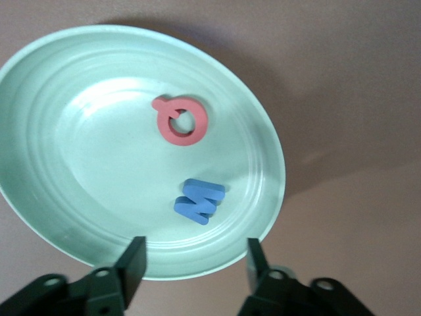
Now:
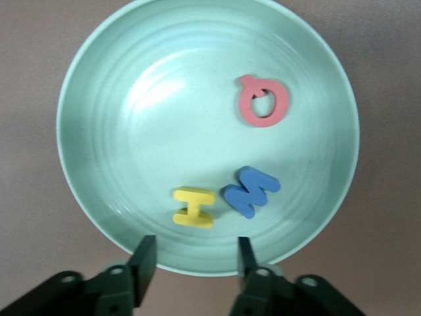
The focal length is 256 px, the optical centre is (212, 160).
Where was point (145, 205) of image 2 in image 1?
[108, 226]
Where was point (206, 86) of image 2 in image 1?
[125, 113]
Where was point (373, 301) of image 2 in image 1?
[347, 273]
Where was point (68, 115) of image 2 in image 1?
[3, 169]
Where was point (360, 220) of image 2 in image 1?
[316, 207]
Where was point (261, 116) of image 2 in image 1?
[186, 132]
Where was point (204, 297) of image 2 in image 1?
[190, 289]
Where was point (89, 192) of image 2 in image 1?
[51, 227]
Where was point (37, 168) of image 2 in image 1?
[6, 209]
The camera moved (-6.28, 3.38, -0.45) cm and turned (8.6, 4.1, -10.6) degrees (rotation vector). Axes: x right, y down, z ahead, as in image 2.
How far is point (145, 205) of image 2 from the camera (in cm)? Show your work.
In image 1: (108, 226)
Lens distortion: small
With the camera's turn undone = (108, 226) rotated by (-8.6, -4.1, 10.6) degrees = (65, 248)
Shift in x = 65 − 145 = -80 px
Pixels from centre = 65 − 212 = -147 px
Depth = (focal length × move right − pixels from centre × move ahead) / shift = (256 × (-6.28) − (-147) × (-0.45)) / (-80) = (-1607.68 − 66.15) / (-80) = -1673.83 / (-80) = 20.9 cm
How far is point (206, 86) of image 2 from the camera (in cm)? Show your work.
In image 1: (125, 113)
Lens distortion: small
With the camera's turn undone = (125, 113) rotated by (-8.6, -4.1, 10.6) degrees = (113, 134)
Shift in x = 113 − 206 = -93 px
Pixels from centre = 113 − 212 = -99 px
Depth = (focal length × move right − pixels from centre × move ahead) / shift = (256 × (-6.28) − (-99) × (-0.45)) / (-93) = (-1607.68 − 44.55) / (-93) = -1652.23 / (-93) = 17.8 cm
